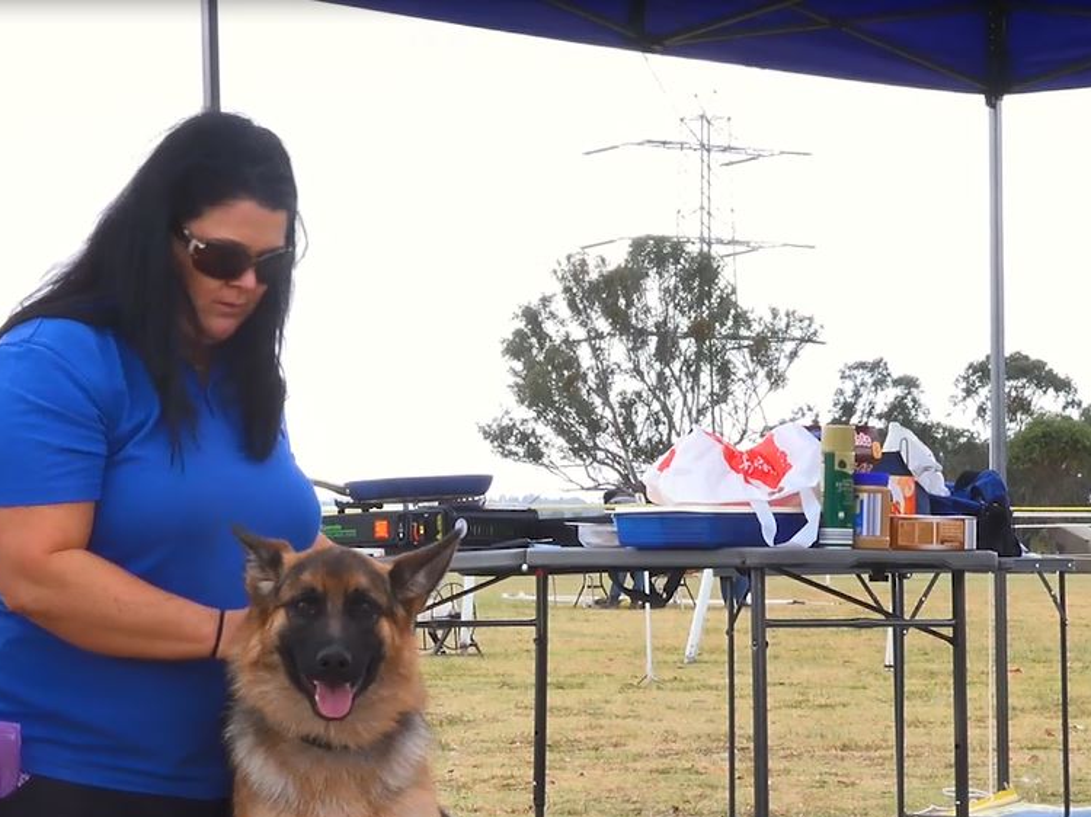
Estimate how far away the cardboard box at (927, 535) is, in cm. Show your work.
Endpoints: (890, 532), (975, 534)
Real size ≈ 24.0 cm
Size in the image = sqrt((975 - 890)^2 + (534 - 532)^2) = 85 px
Focal length ≈ 1870 px
Distance from the camera = focal length * real size / size in the image = 1870 * 24.0 / 85 = 528.0 cm
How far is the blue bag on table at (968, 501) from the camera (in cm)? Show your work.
Endpoints: (983, 469), (1008, 557)
Real size ≈ 30.2 cm
Size in the image = sqrt((1008 - 983)^2 + (557 - 469)^2) = 91 px
Distance from the camera = focal length * real size / size in the image = 1870 * 30.2 / 91 = 620.6 cm
